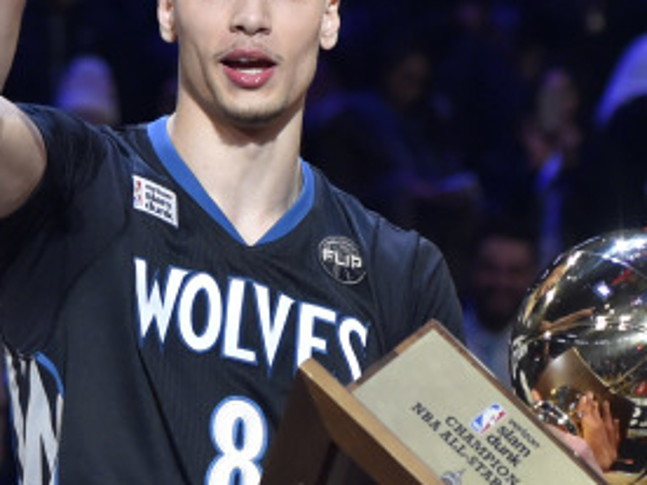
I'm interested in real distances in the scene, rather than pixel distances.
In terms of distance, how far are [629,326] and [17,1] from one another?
105cm

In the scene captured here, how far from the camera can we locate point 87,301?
3237mm

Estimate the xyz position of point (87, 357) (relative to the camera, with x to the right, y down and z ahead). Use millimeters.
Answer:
(-308, 150, 3206)

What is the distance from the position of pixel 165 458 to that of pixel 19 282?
313mm

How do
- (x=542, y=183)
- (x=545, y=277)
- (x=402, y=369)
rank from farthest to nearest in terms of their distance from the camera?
(x=542, y=183) > (x=545, y=277) > (x=402, y=369)

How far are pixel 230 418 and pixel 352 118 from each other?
4.88 meters

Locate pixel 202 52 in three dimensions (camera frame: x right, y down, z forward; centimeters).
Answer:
(-16, -26, 332)

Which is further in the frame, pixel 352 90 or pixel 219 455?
pixel 352 90

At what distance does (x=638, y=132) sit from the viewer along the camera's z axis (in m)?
7.85

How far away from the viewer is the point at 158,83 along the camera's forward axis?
8757 mm

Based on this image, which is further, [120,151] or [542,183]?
[542,183]

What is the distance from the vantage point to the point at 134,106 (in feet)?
28.6

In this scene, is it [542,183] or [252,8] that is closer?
[252,8]

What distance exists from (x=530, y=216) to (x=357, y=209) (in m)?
4.40

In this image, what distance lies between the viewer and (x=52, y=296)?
3.24m

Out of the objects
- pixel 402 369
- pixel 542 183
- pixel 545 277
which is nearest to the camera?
pixel 402 369

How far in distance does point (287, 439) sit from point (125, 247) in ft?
1.53

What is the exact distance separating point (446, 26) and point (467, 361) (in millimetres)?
5949

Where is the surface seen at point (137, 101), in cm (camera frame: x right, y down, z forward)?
(-66, -50, 873)

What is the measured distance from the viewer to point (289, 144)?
11.2 ft

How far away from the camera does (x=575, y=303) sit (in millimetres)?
3521

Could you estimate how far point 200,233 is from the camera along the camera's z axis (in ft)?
10.9

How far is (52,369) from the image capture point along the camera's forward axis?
10.5ft
